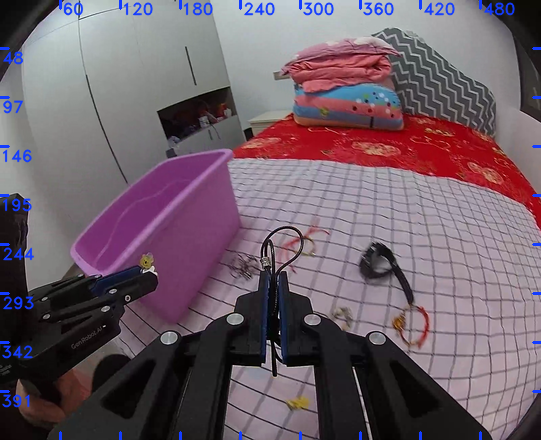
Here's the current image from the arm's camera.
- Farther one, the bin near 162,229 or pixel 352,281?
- Pixel 352,281.
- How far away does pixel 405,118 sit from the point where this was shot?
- ~1125 mm.
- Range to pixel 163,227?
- ~259 mm.
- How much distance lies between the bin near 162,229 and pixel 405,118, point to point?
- ~1642 mm.
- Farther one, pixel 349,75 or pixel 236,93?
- Pixel 236,93.
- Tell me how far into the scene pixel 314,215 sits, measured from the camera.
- ~491 mm.
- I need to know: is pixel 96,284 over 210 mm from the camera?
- No.
